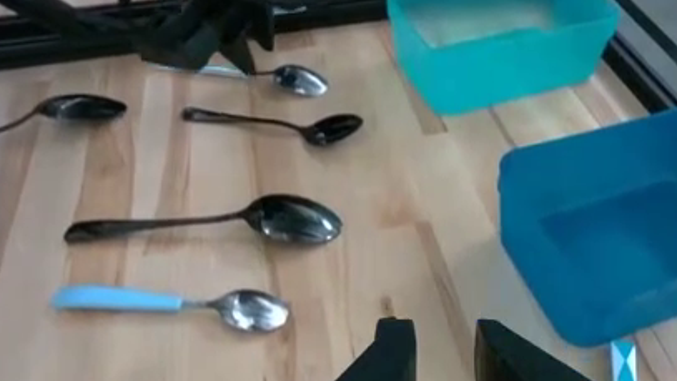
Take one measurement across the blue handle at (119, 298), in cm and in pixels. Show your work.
Actual size ~ 8.8 cm
Edge pixels: (55, 296), (182, 300)
Size in the image = sqrt((182 - 55)**2 + (300 - 296)**2) = 127 px
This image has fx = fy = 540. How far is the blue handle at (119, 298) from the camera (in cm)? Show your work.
Depth = focal length * actual size / size in the image = 540 * 8.8 / 127 = 37.4 cm
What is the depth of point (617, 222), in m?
0.398
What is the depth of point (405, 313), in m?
0.354
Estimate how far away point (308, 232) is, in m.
0.389
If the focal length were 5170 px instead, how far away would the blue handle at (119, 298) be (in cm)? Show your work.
Depth = focal length * actual size / size in the image = 5170 * 8.8 / 127 = 358.2 cm
